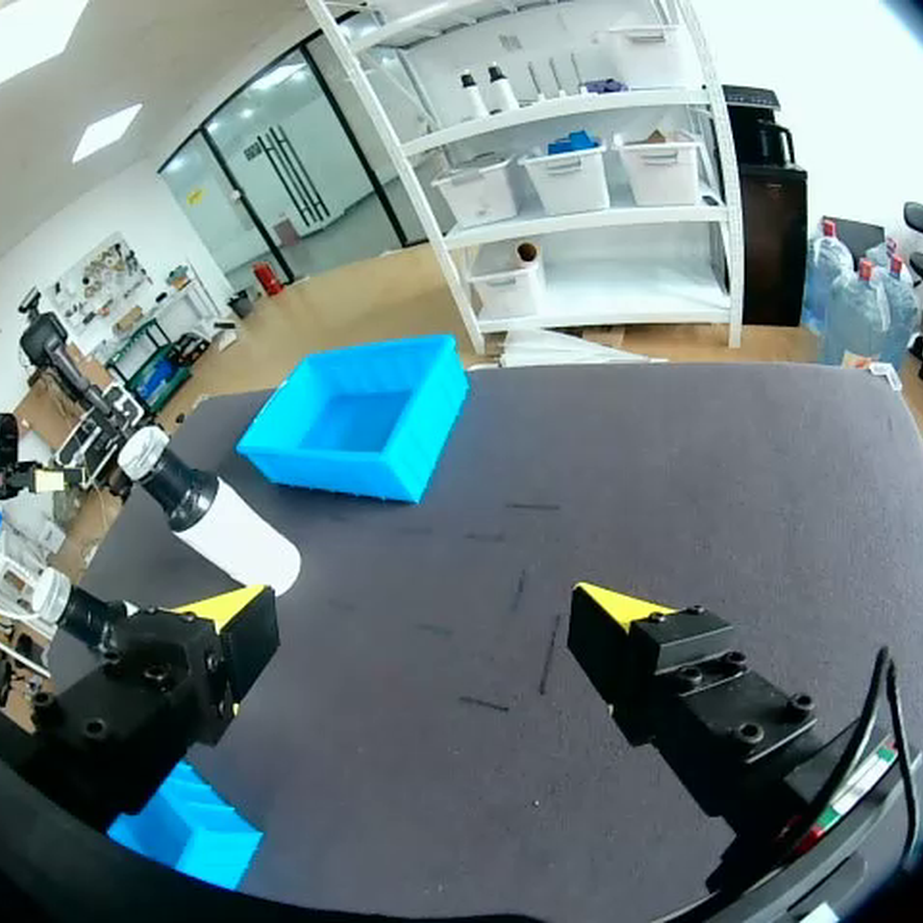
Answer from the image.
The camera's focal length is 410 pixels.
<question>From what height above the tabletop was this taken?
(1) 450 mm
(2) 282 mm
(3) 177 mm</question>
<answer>(2)</answer>
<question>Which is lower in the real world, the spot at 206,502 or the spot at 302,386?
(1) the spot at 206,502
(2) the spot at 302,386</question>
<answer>(2)</answer>
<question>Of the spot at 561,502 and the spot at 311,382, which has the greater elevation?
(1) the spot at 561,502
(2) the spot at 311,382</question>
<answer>(2)</answer>
